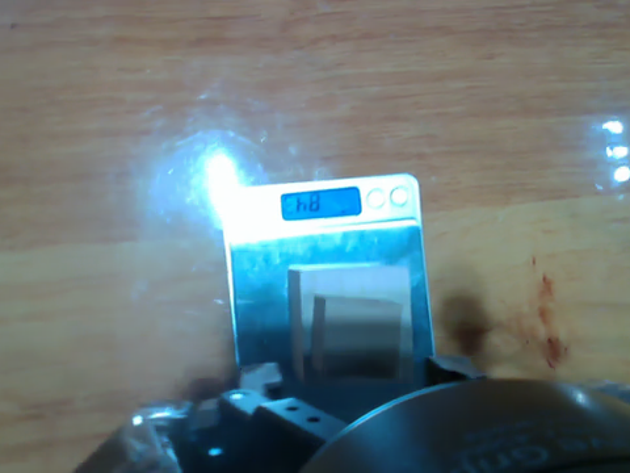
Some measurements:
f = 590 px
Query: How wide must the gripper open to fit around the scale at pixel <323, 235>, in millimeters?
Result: Something like 104 millimeters.
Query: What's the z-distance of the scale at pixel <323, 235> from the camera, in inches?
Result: About 12.4 inches.
